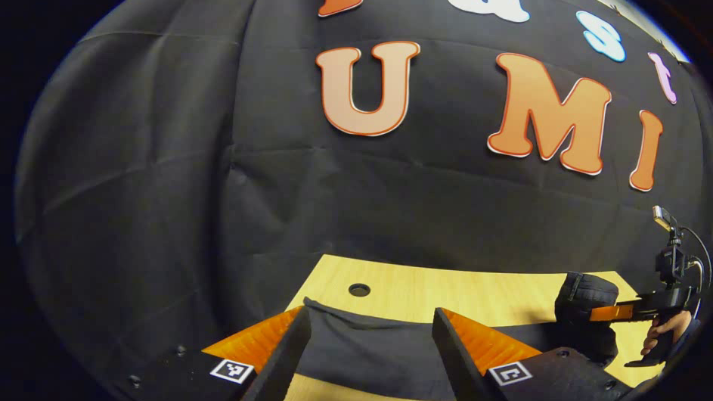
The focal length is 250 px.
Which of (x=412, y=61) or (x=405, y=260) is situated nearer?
(x=412, y=61)

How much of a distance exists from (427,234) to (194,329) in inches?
30.00

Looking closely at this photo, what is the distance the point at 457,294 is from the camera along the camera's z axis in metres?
0.559

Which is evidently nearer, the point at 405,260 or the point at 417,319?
the point at 417,319

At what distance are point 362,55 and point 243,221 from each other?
0.694m

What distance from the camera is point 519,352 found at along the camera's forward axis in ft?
0.231

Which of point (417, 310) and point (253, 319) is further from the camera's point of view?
point (253, 319)

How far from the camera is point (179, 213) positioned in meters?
0.508

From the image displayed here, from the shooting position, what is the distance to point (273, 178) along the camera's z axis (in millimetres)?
750

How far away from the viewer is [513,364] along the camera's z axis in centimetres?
5.9

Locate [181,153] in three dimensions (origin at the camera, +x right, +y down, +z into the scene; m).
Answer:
(-0.458, -0.141, 0.502)

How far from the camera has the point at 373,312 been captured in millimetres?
518

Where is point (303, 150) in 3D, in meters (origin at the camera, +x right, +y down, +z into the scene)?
(-0.160, -0.168, 0.700)

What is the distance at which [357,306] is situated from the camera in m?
0.540

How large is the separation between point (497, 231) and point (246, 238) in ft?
2.601

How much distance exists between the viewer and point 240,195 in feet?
2.465

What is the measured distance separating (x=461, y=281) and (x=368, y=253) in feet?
1.007

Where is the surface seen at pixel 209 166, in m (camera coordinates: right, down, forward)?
(-0.432, -0.117, 0.613)

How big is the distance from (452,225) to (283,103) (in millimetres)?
640

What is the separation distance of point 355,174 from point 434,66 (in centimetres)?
40.1

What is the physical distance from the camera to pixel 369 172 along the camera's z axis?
666mm
